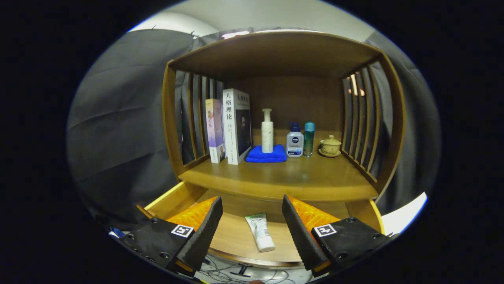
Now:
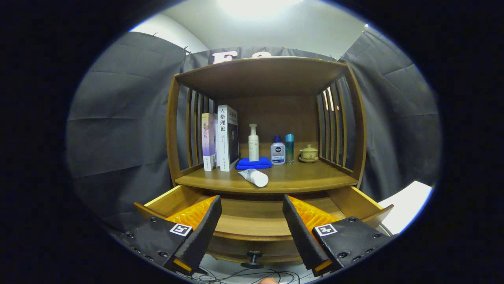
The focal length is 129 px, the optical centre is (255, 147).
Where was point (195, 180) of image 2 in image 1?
[198, 177]
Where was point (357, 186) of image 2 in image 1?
[377, 199]
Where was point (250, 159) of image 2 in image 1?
[263, 149]
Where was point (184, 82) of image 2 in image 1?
[181, 67]
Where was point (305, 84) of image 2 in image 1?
[329, 64]
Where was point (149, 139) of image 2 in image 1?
[158, 126]
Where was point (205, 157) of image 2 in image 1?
[211, 148]
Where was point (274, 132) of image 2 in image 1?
[292, 118]
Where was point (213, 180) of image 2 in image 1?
[218, 178]
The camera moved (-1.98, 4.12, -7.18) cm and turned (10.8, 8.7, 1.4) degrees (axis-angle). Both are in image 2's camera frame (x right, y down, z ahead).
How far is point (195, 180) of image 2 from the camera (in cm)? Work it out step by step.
In image 1: (198, 177)
Lens distortion: too large to triangulate
Depth by eye ~ 33.6 cm
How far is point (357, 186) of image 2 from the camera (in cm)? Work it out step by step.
In image 1: (377, 199)
Lens distortion: too large to triangulate
Depth by eye ~ 24.8 cm
